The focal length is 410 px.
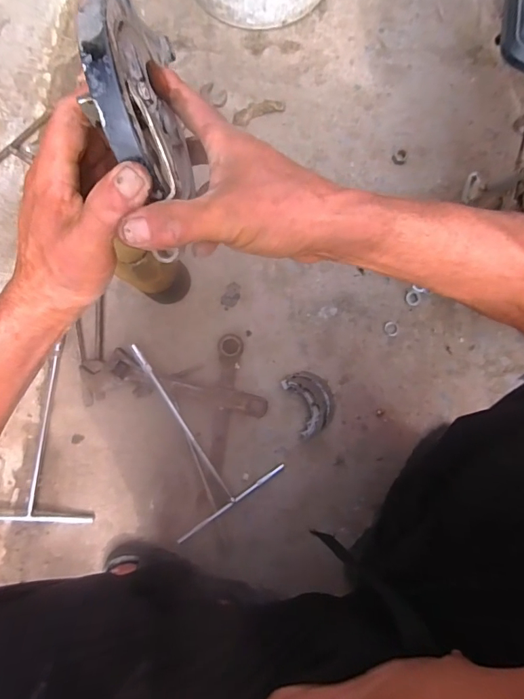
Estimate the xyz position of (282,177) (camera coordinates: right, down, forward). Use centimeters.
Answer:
(1.2, -9.8, 22.9)

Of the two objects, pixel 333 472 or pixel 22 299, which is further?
pixel 333 472

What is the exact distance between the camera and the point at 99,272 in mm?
251

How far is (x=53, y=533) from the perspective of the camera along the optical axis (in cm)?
66.7

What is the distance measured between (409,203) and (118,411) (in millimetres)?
572

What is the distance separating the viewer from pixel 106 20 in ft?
0.670

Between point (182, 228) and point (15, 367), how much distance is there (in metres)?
0.154

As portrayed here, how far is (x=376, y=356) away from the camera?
677mm

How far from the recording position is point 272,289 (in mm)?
688

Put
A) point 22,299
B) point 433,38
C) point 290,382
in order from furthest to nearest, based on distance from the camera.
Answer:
point 433,38, point 290,382, point 22,299

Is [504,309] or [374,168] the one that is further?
[374,168]

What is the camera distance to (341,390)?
0.669 metres

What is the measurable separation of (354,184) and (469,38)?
1.194 feet

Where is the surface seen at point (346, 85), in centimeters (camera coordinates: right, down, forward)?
(15.4, -48.0, 71.3)

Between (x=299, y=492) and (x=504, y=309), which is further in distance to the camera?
(x=299, y=492)

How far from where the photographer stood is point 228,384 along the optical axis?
2.114 ft

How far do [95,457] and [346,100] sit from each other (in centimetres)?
74.8

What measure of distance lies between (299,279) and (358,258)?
440 millimetres

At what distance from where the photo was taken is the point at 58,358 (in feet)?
2.229

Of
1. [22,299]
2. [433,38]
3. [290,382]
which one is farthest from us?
[433,38]

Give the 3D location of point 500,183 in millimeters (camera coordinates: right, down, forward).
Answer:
(338, -235, 548)

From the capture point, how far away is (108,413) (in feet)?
2.216

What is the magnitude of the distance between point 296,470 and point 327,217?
50.7cm
